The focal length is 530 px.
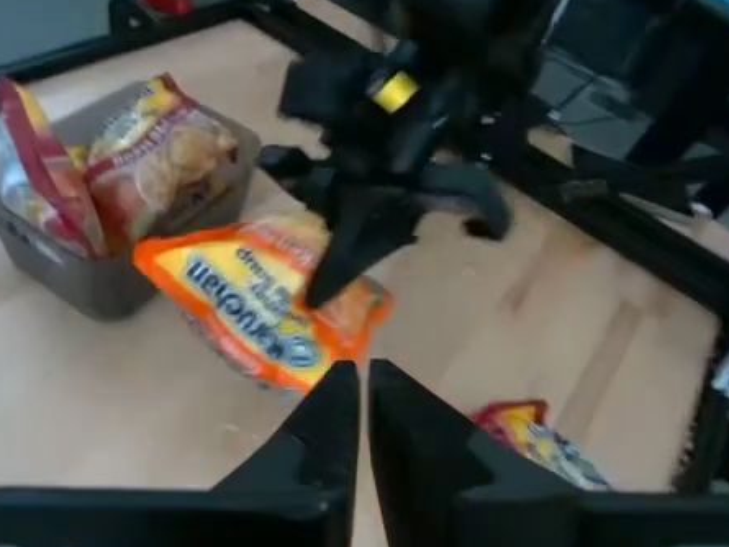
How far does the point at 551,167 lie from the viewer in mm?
660

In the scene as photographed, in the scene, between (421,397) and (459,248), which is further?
(459,248)

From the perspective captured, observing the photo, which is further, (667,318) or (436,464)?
(667,318)

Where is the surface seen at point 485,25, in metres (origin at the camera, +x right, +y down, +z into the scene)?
(0.064, -0.134, 0.296)

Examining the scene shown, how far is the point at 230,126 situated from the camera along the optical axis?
0.446m

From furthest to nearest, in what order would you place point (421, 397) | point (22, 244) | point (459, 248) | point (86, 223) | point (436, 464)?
1. point (459, 248)
2. point (22, 244)
3. point (86, 223)
4. point (421, 397)
5. point (436, 464)

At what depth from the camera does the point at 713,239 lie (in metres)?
0.694

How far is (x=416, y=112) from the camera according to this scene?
31.8 cm

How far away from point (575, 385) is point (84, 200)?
0.422 m

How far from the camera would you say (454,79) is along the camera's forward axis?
1.079 feet

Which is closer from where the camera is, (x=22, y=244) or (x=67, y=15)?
(x=22, y=244)

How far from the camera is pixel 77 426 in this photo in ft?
1.090

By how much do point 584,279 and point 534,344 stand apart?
0.127m

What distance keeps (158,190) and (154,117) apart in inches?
2.80

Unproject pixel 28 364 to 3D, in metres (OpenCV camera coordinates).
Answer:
(-0.237, 0.064, 0.349)

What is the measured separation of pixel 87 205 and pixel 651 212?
63.3 cm

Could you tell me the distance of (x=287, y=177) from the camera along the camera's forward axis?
0.375 metres

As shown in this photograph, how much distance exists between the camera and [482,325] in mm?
499

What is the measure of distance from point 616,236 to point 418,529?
62.4 cm

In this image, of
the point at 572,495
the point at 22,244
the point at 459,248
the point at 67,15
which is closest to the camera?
the point at 572,495

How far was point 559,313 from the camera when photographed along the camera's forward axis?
1.767ft

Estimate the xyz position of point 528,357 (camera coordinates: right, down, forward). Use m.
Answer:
(0.145, 0.076, 0.490)

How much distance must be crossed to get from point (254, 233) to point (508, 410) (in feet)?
0.751
